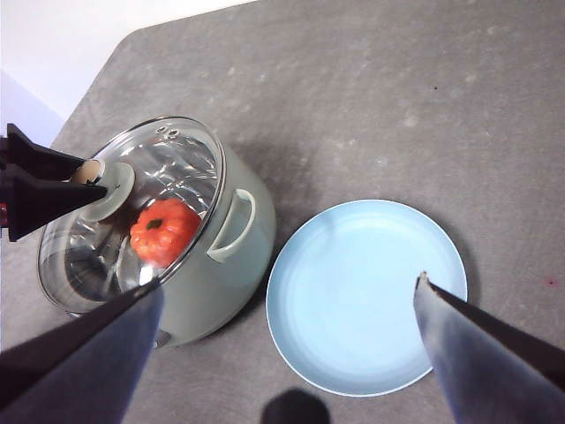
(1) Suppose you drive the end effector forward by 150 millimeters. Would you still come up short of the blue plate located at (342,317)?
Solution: yes
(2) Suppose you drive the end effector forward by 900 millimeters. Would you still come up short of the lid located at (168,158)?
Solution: no
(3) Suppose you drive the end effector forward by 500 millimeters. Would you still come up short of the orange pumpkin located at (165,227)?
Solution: no
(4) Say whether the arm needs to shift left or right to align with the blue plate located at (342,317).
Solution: right
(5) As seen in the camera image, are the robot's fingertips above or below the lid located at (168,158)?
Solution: below
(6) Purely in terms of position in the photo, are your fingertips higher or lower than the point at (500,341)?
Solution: higher
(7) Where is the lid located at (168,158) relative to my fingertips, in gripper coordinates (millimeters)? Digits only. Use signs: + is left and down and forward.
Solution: 151, 47, 374
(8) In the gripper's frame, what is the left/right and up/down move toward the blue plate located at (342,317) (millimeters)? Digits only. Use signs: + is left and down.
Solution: -54, 176
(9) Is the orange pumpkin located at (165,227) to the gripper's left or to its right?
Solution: left
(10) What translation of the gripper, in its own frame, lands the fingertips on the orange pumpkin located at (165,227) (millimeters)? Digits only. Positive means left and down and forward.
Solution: 133, 100, 280
